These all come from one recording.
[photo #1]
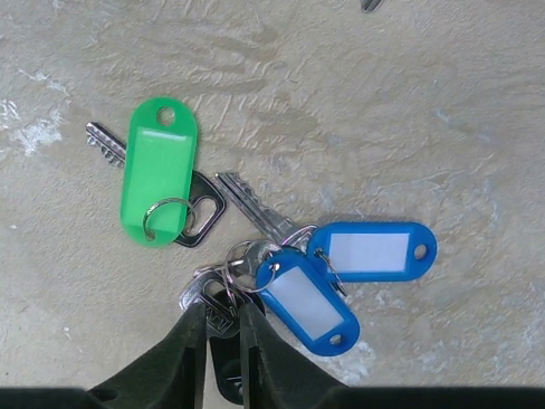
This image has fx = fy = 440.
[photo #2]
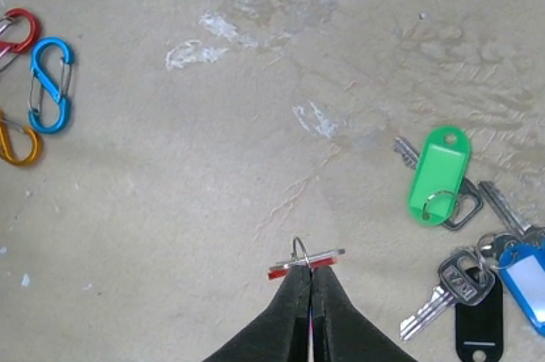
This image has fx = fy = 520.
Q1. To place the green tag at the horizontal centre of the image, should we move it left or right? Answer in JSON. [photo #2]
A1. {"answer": "left"}

